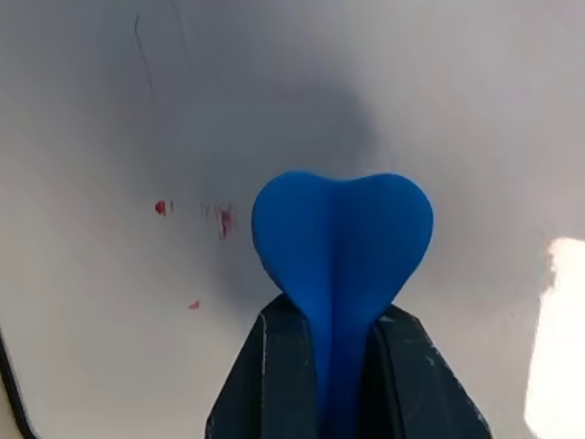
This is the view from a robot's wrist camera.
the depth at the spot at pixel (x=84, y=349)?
16.3 centimetres from the camera.
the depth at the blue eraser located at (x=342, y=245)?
10.8 centimetres from the camera.
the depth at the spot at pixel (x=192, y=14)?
14.0 centimetres from the camera.
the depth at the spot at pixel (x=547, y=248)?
14.2 centimetres from the camera.
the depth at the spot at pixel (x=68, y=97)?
14.9 centimetres from the camera.
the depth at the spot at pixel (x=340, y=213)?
10.9 centimetres from the camera.
